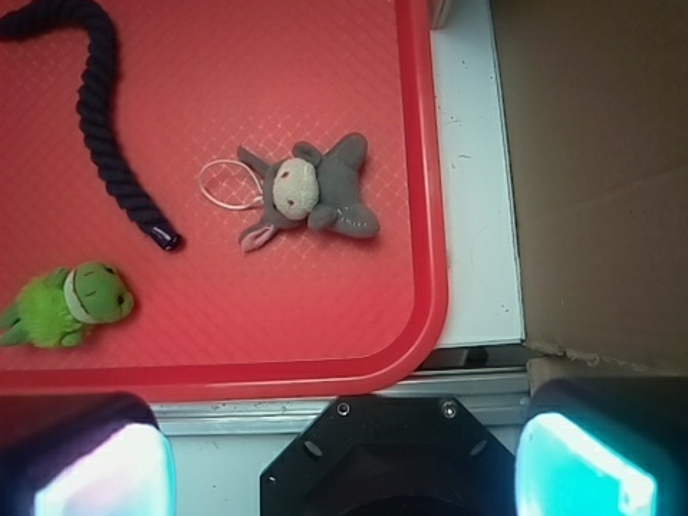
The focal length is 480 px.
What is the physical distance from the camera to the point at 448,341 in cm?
28.8

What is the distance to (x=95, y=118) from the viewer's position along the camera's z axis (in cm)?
28.7

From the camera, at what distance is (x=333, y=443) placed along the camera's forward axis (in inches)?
10.58

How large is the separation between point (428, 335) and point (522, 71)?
161 millimetres

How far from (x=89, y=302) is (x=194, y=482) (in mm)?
127

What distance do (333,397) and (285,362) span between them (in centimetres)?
3.6

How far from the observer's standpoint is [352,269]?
0.956 ft

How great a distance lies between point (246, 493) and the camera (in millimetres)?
286

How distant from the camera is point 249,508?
0.29 meters

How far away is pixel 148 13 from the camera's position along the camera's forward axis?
0.30 meters

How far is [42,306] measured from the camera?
254 millimetres

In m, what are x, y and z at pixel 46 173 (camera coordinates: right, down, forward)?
(-0.192, -0.055, 0.293)

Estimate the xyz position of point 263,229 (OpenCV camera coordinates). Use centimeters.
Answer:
(-4.9, -1.7, 28.7)

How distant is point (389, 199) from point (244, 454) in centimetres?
18.0

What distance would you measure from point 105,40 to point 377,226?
0.701 feet

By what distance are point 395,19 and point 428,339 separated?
20.5 centimetres

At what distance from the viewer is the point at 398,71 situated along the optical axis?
0.30 metres

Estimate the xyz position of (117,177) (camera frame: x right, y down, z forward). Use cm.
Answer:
(-14.0, -5.0, 28.4)
